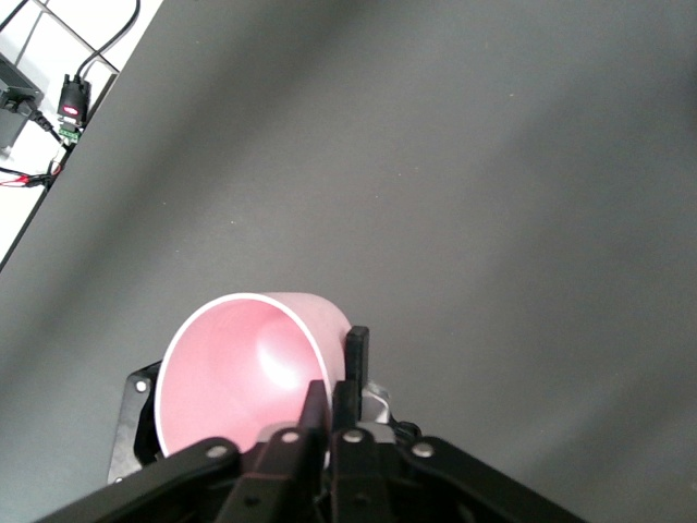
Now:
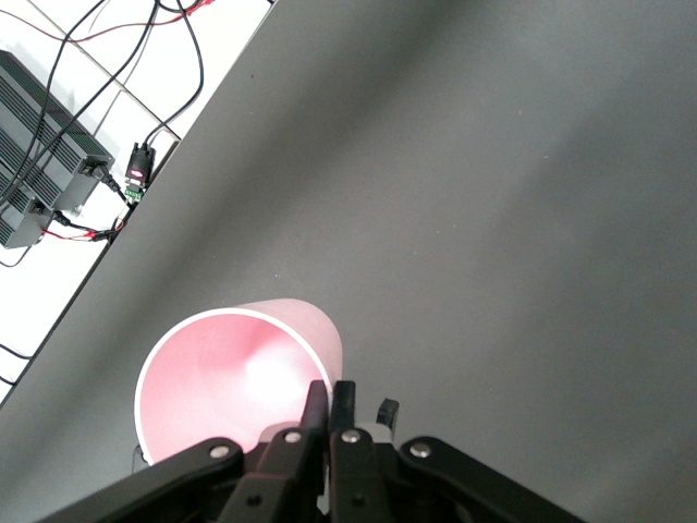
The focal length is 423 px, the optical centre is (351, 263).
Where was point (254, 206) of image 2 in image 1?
[205, 147]
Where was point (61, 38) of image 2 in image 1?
out of view
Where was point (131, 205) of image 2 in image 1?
[67, 146]
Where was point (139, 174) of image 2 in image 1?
[74, 112]
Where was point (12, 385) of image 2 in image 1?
out of view
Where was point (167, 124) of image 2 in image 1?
[101, 54]
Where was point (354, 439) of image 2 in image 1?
on the gripper
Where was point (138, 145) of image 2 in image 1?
[70, 77]
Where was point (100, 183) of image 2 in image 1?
[29, 121]
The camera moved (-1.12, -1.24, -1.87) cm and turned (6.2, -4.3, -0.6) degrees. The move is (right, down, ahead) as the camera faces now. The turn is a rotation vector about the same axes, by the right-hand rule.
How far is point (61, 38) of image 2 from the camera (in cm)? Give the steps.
Same point in image 1: out of view, so can't triangulate
Depth by eye ≈ 64.6 cm
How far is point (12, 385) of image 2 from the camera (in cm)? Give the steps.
Same point in image 1: out of view, so can't triangulate
Depth by eye ≈ 78.6 cm
